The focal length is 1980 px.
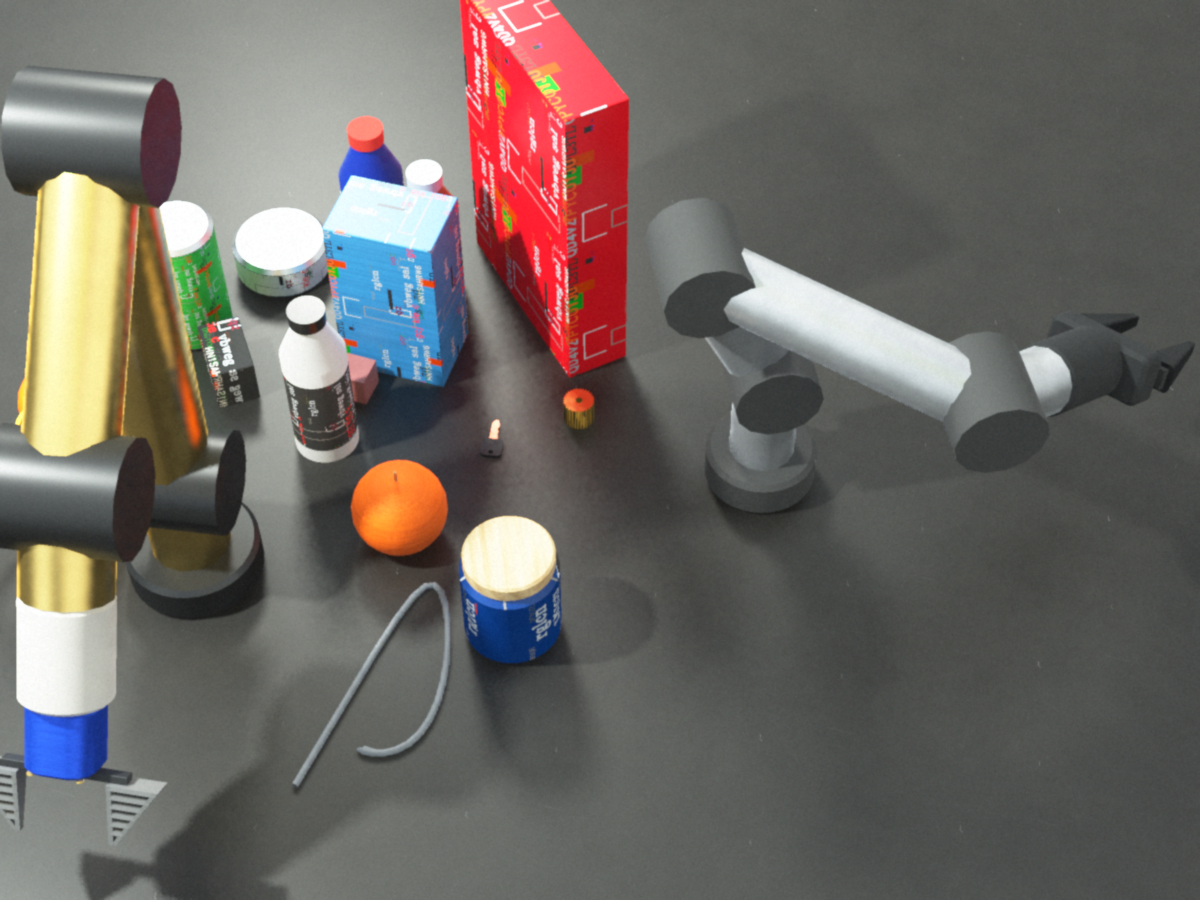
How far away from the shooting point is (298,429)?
1626mm

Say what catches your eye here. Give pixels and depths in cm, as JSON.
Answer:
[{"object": "gear", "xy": [578, 408], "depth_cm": 165.5}, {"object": "can", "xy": [280, 252], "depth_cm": 175.4}]

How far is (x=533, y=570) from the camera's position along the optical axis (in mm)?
1458

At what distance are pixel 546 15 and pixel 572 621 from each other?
477 millimetres

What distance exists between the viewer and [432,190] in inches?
65.54

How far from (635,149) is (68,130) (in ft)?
2.541

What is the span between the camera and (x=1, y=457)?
123.1cm

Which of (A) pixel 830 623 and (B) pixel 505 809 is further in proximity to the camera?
(A) pixel 830 623

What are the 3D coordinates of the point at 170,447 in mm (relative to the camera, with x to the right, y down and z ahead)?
(-310, -2, 1426)

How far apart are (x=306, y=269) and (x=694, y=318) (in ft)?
1.526

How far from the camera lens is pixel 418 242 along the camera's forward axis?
1580 millimetres

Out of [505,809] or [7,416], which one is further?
[7,416]

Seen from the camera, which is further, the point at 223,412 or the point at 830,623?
the point at 223,412

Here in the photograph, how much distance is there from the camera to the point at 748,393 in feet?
4.923

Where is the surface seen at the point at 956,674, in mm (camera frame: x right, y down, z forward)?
(273, 172, 1516)

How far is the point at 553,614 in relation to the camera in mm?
1497

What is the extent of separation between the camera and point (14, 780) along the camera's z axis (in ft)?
4.334

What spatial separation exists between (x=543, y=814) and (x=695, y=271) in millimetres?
409
